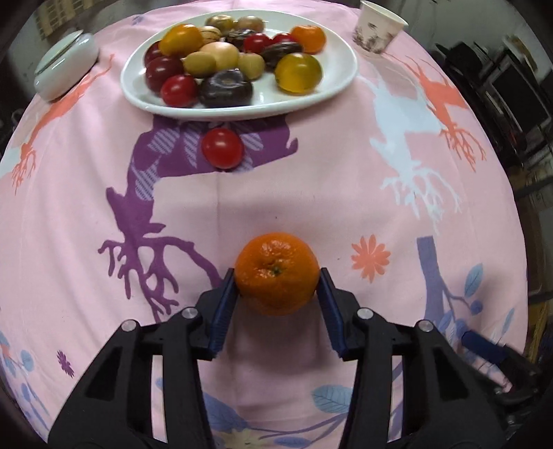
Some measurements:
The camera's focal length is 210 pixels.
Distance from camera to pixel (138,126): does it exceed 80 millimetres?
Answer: yes
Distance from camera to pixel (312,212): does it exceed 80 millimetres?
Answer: yes
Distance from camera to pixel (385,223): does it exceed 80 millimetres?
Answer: yes
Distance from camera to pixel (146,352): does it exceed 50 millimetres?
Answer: yes
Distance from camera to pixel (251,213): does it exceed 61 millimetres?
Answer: yes
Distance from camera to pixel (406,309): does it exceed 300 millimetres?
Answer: no
